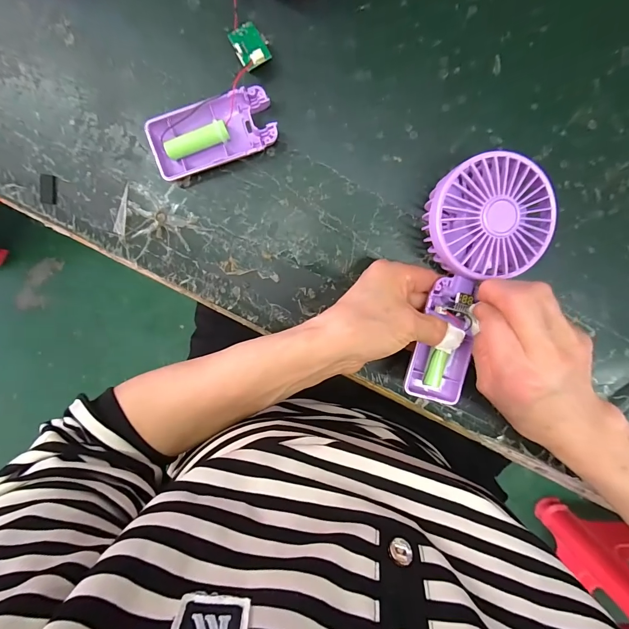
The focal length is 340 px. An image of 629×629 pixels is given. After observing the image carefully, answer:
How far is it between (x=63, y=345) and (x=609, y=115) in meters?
1.26

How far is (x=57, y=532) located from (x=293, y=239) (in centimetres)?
23.1

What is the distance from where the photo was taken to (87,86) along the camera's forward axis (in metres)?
0.26

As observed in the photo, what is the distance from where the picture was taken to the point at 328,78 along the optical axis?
0.27 metres

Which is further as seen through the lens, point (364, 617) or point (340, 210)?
point (340, 210)

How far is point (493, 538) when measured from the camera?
205mm

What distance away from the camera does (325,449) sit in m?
0.21

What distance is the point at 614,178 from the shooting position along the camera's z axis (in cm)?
27.6

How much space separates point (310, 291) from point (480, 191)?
144 millimetres

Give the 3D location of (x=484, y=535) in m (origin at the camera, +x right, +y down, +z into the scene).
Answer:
(0.102, 0.133, 0.206)

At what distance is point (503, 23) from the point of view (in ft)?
0.84

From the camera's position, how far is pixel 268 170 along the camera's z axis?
27.2 centimetres

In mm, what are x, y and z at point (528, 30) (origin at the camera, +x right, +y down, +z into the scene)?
(161, -214, 257)

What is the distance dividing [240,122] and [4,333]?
1.15 meters

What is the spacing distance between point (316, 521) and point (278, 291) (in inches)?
6.71

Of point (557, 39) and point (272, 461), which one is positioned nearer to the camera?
point (272, 461)

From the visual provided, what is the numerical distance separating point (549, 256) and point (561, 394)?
0.439 feet

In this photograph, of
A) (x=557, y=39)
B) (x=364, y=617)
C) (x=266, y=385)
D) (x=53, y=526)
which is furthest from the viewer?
(x=557, y=39)

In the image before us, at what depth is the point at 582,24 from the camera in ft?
0.85

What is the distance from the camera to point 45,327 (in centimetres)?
100.7

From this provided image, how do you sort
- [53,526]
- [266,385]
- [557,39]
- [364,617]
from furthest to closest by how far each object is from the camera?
[557,39]
[266,385]
[53,526]
[364,617]

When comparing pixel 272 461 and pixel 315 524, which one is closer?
pixel 315 524

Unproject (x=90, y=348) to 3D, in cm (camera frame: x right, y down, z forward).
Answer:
(-68.0, 10.2, 104.0)
